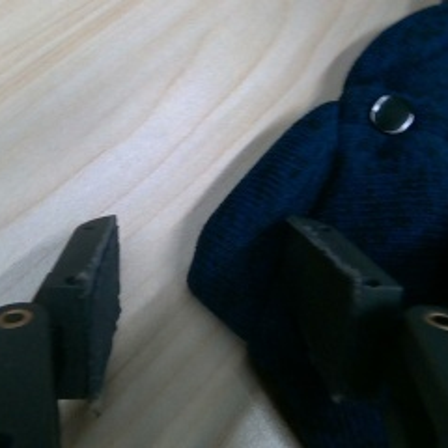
The depth at the knit is 9 cm.
The camera is separated from the metal snap by 11 cm.
To grasp the metal snap, the gripper must open about 1 cm.
